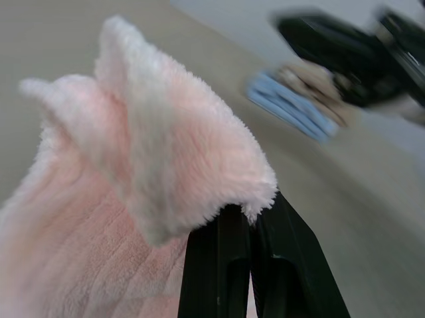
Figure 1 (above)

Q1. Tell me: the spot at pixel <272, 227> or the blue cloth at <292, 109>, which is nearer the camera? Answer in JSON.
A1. {"answer": "spot at pixel <272, 227>"}

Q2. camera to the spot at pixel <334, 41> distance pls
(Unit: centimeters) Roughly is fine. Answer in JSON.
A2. {"answer_cm": 16}

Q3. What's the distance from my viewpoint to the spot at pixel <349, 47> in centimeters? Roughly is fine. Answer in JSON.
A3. {"answer_cm": 16}

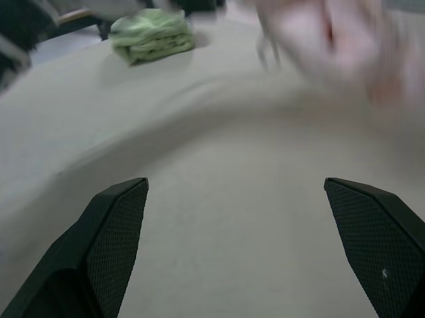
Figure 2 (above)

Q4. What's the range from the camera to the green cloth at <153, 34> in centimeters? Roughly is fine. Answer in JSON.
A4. {"answer_cm": 48}

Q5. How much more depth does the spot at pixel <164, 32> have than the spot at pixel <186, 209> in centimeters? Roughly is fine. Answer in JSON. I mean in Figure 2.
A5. {"answer_cm": 27}

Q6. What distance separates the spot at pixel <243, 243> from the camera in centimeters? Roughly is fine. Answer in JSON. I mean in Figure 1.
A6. {"answer_cm": 6}

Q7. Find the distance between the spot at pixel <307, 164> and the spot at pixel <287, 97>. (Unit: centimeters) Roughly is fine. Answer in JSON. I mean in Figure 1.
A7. {"answer_cm": 14}

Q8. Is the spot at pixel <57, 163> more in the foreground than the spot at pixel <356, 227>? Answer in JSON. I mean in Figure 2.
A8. {"answer": false}

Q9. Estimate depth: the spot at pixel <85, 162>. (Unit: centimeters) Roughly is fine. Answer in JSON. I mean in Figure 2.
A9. {"answer_cm": 28}

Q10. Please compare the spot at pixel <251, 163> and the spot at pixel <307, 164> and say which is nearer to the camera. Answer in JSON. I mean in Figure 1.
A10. {"answer": "spot at pixel <251, 163>"}

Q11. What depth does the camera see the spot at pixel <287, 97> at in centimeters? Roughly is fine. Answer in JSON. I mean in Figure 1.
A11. {"answer_cm": 45}

